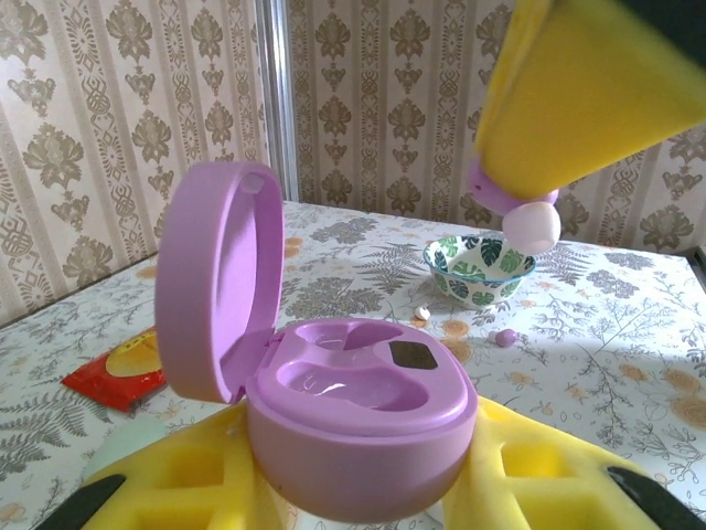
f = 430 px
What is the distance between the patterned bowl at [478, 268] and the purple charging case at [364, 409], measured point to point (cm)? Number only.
49.3
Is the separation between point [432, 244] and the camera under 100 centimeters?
Yes
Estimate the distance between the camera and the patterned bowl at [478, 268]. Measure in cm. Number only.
53.2
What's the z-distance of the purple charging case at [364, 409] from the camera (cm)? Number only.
6.2
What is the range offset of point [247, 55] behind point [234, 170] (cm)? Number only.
68.7
